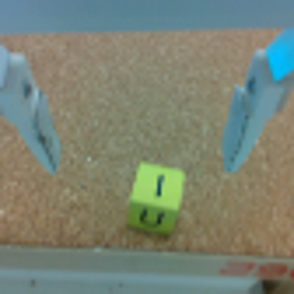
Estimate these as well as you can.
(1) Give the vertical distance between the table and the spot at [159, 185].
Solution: About 34 mm
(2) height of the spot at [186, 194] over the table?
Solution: About 0 mm
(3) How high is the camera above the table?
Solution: About 244 mm
